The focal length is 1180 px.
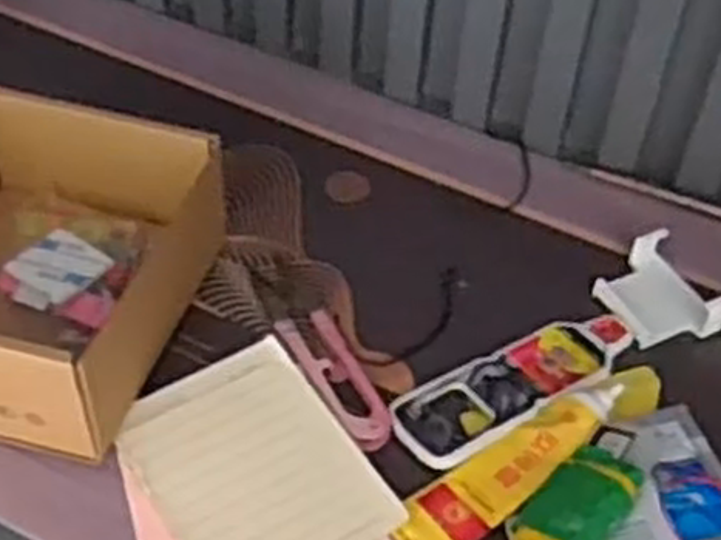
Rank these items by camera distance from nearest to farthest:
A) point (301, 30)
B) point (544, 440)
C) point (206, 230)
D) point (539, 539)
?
point (539, 539) < point (544, 440) < point (206, 230) < point (301, 30)

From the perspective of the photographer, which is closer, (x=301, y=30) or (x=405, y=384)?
(x=405, y=384)

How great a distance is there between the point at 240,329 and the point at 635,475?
0.550ft

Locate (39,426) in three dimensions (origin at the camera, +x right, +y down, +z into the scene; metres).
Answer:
(-0.114, 0.056, 0.416)

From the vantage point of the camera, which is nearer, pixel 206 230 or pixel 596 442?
pixel 596 442

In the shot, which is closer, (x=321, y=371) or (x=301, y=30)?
(x=321, y=371)

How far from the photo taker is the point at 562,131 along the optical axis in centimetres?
55.5

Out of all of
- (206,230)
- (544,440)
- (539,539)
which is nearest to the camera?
(539,539)

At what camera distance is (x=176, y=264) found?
1.515 ft

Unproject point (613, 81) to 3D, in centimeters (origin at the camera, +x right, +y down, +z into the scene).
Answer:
(11.1, -8.3, 52.6)

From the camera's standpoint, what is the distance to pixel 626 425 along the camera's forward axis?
1.437ft

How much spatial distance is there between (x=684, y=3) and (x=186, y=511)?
0.283 metres

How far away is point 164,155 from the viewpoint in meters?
0.470

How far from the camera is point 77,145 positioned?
0.481 meters

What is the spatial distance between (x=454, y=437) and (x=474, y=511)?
0.033m

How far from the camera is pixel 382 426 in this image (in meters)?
0.442

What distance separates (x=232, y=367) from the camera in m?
0.452

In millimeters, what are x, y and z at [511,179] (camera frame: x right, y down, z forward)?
(70, -42, 550)

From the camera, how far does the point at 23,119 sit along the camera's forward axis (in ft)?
1.601

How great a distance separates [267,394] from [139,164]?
108 millimetres

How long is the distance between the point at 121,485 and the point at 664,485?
196mm

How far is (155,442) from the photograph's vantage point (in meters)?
0.429

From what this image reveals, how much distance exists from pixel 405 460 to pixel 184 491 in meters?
0.083
